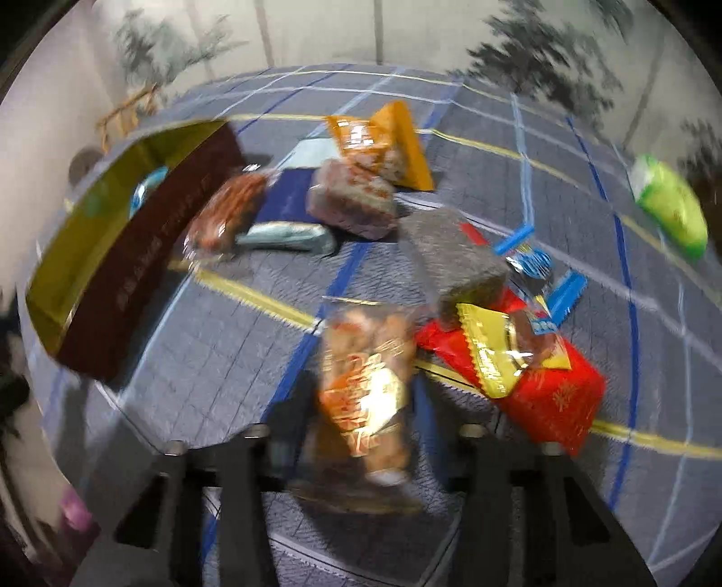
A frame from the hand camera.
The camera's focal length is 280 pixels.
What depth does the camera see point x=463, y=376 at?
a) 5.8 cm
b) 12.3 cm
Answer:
b
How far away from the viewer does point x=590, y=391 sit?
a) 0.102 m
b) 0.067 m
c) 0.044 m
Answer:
a
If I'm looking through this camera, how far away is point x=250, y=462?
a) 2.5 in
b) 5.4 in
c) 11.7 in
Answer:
a
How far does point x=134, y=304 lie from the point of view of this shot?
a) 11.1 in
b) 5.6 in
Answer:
b
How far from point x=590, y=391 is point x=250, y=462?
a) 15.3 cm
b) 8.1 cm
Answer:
a
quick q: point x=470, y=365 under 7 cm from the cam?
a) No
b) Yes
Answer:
a
